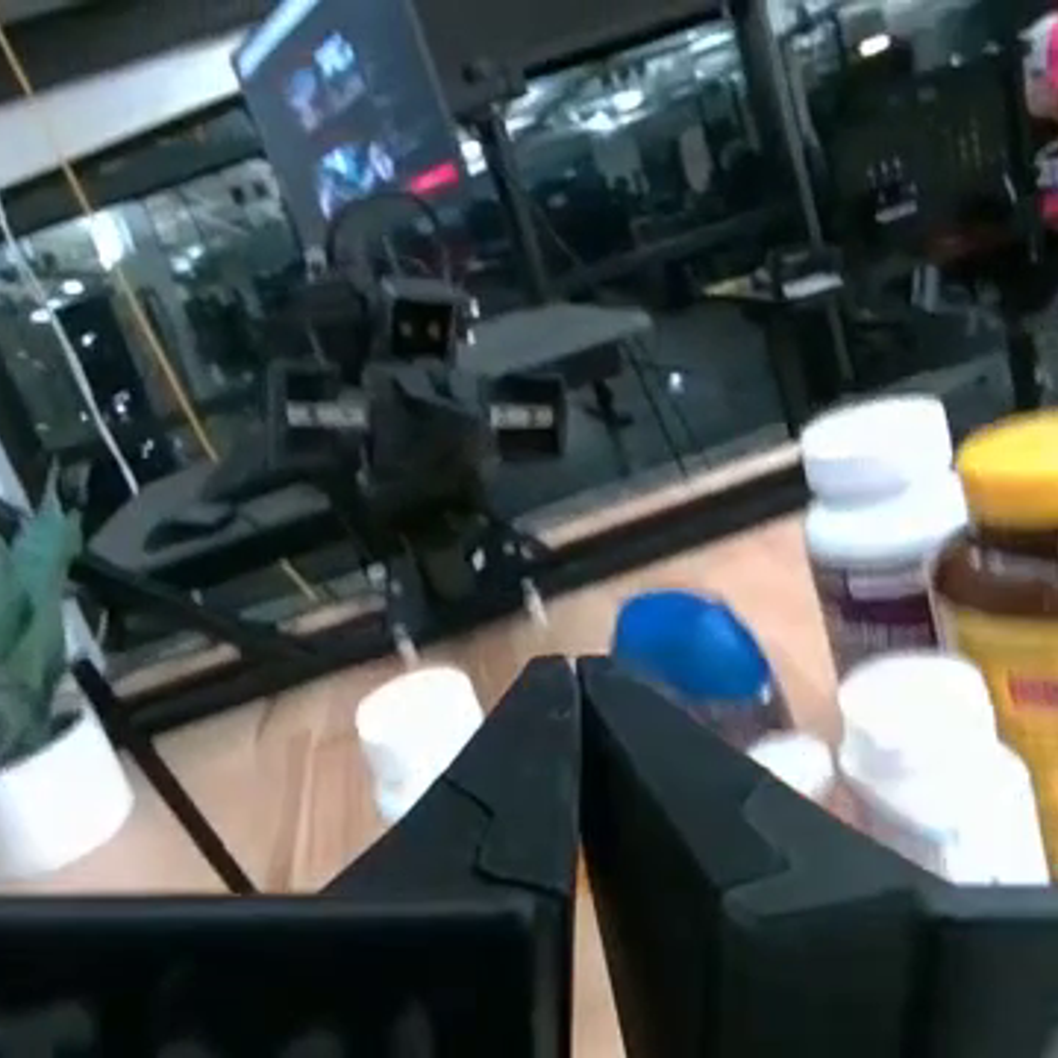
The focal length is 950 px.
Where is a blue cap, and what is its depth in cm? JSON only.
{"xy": [689, 648], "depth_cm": 32.4}
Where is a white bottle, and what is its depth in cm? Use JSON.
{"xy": [936, 780], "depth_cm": 24.6}
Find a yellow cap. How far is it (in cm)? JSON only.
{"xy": [1053, 465], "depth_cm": 24.6}
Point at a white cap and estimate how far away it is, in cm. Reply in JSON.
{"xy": [421, 715], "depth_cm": 31.8}
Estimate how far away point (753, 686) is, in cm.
31.9
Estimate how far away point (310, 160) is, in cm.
126.2
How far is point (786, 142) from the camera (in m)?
3.540
